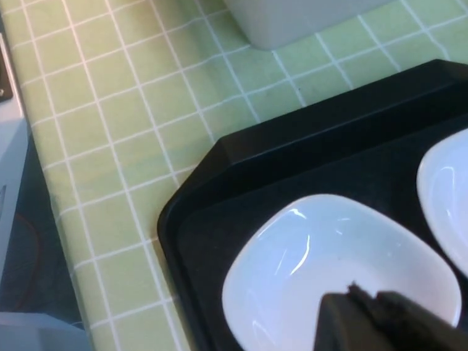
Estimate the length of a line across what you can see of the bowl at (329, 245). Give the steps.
True size: about 13.2 cm
Opposite edges: (234, 335), (420, 240)
Apparent size = sqrt((420 - 234)^2 + (335 - 240)^2) = 209 px
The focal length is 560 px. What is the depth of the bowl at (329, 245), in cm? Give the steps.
Distance = focal length * true size / apparent size = 560 * 13.2 / 209 = 35.4 cm
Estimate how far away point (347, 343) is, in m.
0.090
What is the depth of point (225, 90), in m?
0.465
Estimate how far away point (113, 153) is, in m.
0.458
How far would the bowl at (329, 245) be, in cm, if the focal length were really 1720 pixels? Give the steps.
Distance = focal length * true size / apparent size = 1720 * 13.2 / 209 = 108.6 cm
